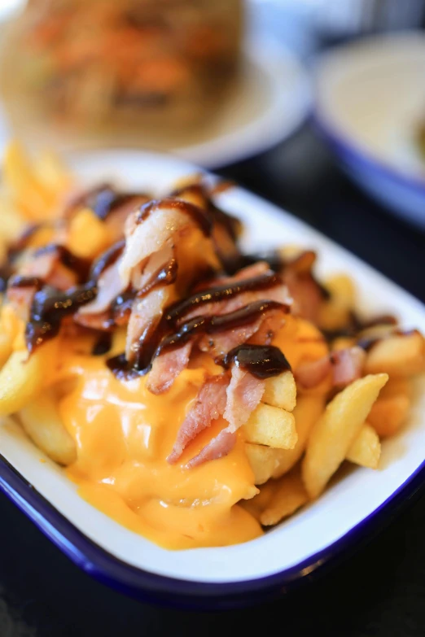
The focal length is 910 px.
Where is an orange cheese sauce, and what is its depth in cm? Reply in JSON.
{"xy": [146, 441], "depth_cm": 36.2}
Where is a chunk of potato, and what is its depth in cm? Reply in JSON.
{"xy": [338, 430], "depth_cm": 36.6}
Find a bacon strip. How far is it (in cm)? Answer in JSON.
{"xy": [201, 413], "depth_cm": 36.1}
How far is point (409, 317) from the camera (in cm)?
44.2
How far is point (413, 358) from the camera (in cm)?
39.1
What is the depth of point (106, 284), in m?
0.405
